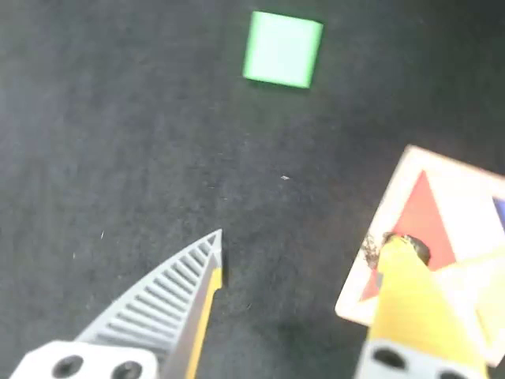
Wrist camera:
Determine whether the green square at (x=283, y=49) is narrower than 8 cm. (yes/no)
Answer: yes
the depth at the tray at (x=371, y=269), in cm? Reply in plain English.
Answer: Roughly 23.3 cm from the viewpoint.
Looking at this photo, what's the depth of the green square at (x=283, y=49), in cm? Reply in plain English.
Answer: I'd say 19.4 cm.
